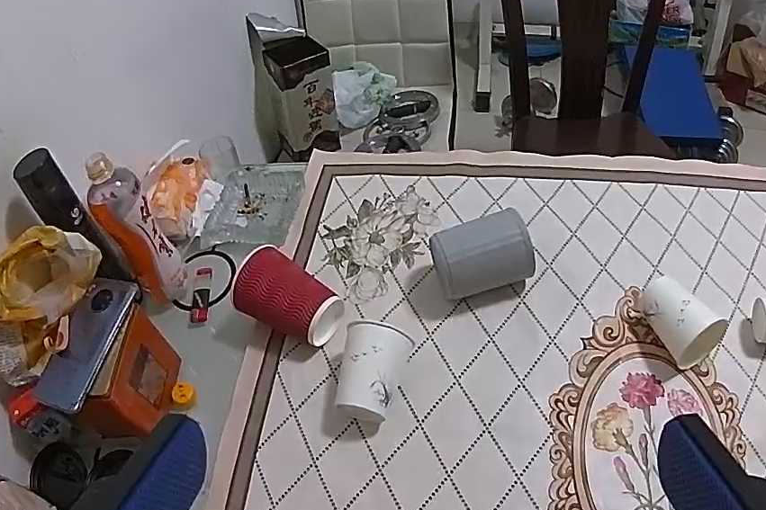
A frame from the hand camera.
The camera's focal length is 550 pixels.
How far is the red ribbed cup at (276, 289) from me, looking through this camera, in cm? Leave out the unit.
59.0
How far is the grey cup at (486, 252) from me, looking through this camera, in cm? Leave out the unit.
60.3
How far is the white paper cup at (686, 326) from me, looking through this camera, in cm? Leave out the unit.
53.3
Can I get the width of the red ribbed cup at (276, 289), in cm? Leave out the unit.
7.2
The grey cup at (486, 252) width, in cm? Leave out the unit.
7.8
